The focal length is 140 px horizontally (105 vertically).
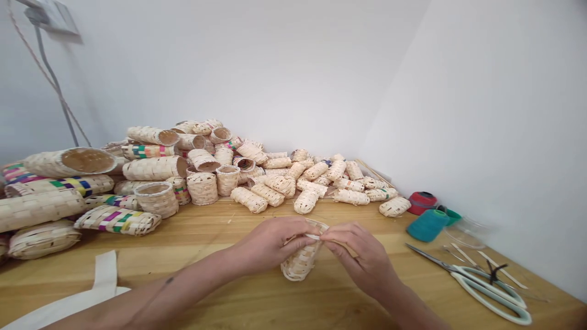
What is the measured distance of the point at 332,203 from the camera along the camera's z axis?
0.49 metres

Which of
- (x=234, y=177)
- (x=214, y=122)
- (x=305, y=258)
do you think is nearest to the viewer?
(x=305, y=258)

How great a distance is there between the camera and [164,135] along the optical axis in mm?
439

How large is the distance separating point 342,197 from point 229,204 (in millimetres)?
353

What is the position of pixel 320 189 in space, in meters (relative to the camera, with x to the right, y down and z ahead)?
(0.096, 0.107, 0.486)

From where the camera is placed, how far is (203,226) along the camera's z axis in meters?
0.34

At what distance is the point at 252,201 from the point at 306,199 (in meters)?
0.15

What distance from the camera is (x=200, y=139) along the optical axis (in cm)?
49.9

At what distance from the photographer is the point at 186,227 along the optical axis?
1.077 feet

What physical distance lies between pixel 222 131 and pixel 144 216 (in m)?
0.41

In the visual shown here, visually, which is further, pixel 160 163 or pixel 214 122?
pixel 214 122

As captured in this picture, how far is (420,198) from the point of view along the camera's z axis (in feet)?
1.53

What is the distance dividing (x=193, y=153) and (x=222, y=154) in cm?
8.9

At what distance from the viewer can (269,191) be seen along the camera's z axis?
0.43 metres

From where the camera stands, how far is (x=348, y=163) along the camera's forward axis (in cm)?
65.2

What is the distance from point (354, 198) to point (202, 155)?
498 millimetres

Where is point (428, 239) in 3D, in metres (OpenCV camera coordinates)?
(0.348, 0.249, 0.369)

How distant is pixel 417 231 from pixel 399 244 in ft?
0.22

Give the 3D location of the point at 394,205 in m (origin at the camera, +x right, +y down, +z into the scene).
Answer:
(0.314, 0.163, 0.444)

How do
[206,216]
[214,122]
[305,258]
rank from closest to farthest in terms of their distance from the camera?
[305,258] < [206,216] < [214,122]

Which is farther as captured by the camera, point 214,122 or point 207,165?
point 214,122

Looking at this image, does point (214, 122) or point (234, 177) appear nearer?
point (234, 177)

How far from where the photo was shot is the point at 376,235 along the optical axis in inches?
14.63
